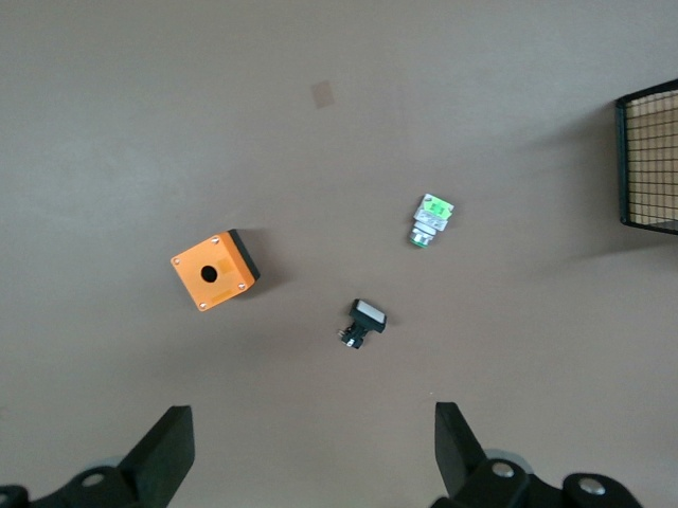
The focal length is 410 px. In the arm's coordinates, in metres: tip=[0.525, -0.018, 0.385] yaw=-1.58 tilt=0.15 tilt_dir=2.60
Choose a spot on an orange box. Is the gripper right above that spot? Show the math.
Orange box: at (214, 271)
Spot straight below the gripper: (356, 242)
Offset right in the image ≈ -0.176 m
Offset up in the image ≈ -0.027 m
Image right, in the arm's axes = (cos(yaw), sin(yaw)) = (cos(-1.58), sin(-1.58)) = (-0.009, -1.000)
Image up, in the arm's axes = (-sin(yaw), cos(yaw)) = (1.000, -0.009)
Move = offset right * image right + offset up * image up = -0.176 * (-0.009, -1.000) + (-0.027) * (1.000, -0.009) = (-0.025, 0.176) m
Target = tip + move = (0.525, -0.018) + (-0.025, 0.176) = (0.500, 0.158) m
Distance to move = sqrt((-0.025)^2 + 0.176^2) = 0.178 m
Lined up (within 0.02 m)? 0.178 >= 0.02, so no
